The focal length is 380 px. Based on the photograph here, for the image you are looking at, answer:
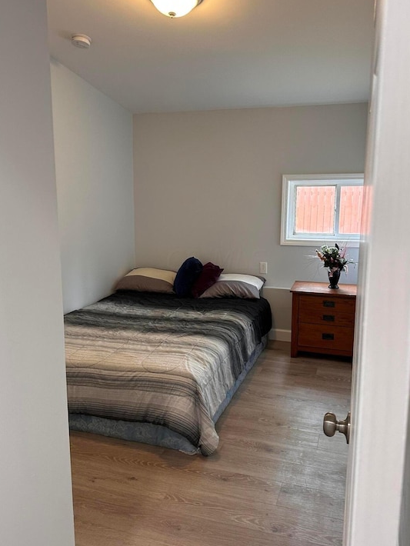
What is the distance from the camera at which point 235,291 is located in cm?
381

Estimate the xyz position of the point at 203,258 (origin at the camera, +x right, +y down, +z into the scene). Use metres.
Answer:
(-0.01, -0.16, 4.29)

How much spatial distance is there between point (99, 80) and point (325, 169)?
7.43 feet

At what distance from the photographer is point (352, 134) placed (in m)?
3.61

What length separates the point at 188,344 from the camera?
8.55ft

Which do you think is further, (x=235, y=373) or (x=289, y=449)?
(x=235, y=373)

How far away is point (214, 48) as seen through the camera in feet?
8.64

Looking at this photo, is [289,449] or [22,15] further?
[289,449]

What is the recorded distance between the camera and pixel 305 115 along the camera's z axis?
3750mm

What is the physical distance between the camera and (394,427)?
323 mm

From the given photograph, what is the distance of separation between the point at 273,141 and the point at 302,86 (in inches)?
27.1

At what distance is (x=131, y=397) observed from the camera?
7.24 ft

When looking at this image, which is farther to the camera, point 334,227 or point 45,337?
point 334,227

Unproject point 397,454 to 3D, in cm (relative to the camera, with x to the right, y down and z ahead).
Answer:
(16, 15, 33)

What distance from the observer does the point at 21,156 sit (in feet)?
3.13

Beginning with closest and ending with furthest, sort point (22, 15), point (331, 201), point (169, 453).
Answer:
point (22, 15) → point (169, 453) → point (331, 201)

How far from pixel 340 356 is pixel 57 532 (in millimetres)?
2918

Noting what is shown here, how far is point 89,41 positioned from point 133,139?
177cm

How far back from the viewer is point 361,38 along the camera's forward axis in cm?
242

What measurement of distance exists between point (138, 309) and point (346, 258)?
6.89 feet

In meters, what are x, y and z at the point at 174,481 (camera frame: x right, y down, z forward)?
(-0.15, 1.05, 1.98)

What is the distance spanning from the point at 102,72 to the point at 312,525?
3.41 m

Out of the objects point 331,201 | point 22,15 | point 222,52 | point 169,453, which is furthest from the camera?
point 331,201
